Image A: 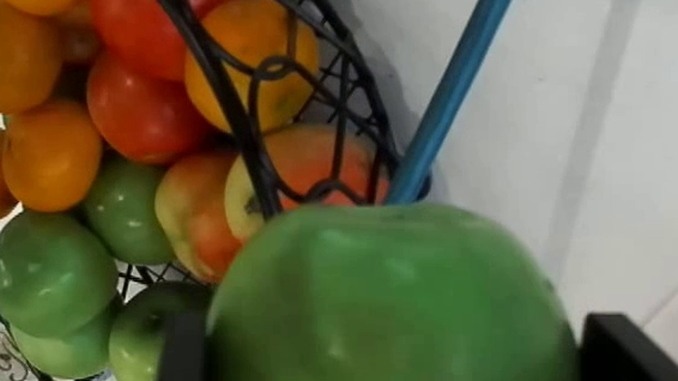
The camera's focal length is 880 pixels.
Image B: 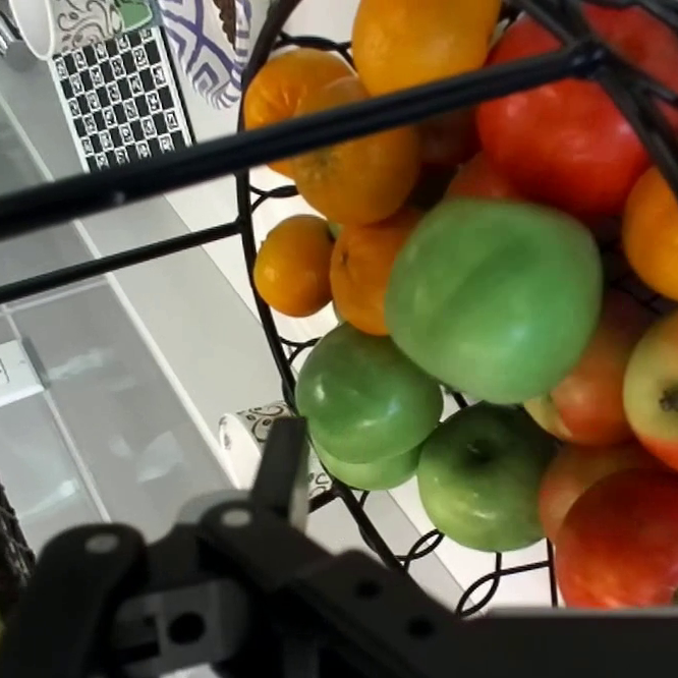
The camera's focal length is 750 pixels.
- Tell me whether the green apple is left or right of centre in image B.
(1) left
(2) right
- 2
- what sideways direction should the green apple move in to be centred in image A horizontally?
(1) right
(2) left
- 1
